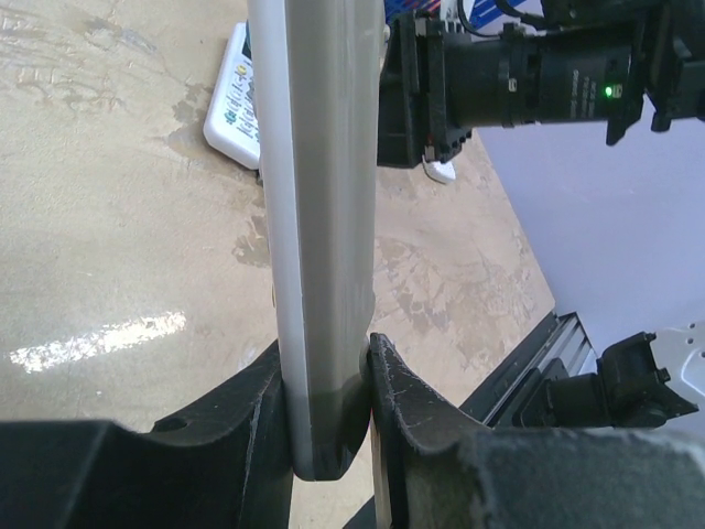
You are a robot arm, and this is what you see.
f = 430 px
[request] From where the camera sits, does the point at (307, 377) lie nearer than the point at (430, 125)? (yes/no)
[reply] Yes
[request] closer to camera: the point at (83, 94) or the point at (257, 33)?
[reply] The point at (257, 33)
[request] Compared with the point at (306, 173), is the point at (431, 111) farther from the camera? (yes/no)
[reply] Yes
[request] Depth estimate for the point at (245, 445), please. Round it.
[reply] 7 centimeters
